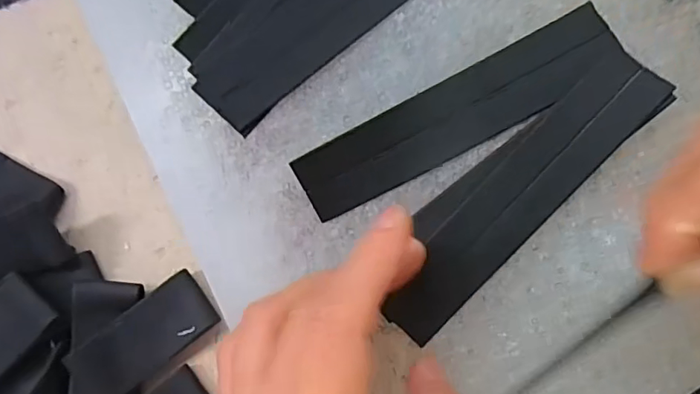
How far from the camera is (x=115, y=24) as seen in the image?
0.746ft

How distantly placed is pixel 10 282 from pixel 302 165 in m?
0.133

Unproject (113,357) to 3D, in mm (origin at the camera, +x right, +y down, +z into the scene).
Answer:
(-97, 67, 221)

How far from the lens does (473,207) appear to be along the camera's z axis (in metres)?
0.193

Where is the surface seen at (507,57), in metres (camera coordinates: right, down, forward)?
(0.059, -0.051, 0.202)

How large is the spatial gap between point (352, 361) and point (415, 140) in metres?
0.095

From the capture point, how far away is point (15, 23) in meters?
0.259

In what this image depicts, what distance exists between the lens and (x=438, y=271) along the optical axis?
7.56 inches

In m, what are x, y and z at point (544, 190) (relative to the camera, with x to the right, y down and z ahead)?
(0.071, -0.002, 0.191)

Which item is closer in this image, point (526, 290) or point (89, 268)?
point (526, 290)

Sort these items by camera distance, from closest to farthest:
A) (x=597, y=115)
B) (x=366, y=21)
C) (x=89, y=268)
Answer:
(x=597, y=115), (x=366, y=21), (x=89, y=268)

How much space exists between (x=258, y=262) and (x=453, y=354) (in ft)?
0.270

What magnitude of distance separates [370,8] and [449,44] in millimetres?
33

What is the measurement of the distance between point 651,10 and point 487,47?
0.060 meters

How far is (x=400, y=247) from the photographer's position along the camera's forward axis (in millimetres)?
148

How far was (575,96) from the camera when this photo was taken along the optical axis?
0.192 m

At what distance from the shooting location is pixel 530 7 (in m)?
0.202

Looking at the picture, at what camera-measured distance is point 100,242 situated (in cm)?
24.1

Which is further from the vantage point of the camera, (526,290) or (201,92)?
(201,92)

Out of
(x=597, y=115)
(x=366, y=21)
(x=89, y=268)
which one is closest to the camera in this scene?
(x=597, y=115)

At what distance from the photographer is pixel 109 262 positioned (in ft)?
0.783

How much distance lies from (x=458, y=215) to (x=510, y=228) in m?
0.019

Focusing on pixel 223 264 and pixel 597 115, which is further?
pixel 223 264
